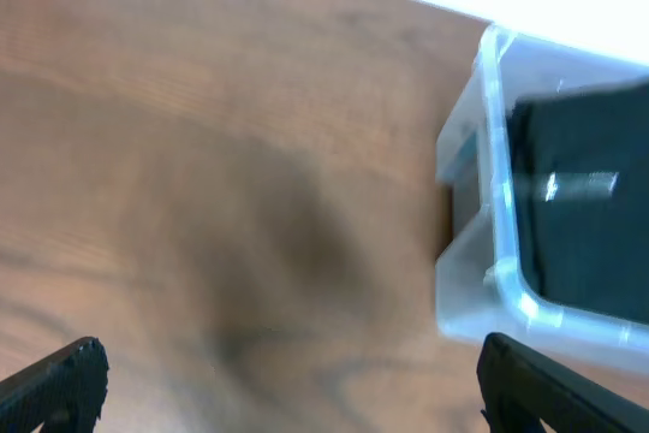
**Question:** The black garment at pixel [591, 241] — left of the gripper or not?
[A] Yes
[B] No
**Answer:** B

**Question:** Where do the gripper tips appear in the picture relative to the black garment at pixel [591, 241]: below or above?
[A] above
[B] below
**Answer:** B

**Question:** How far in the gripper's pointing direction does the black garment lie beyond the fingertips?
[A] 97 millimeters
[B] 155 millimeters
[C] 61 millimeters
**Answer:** B

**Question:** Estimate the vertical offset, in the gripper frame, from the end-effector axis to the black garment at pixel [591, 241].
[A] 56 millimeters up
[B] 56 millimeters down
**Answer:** B

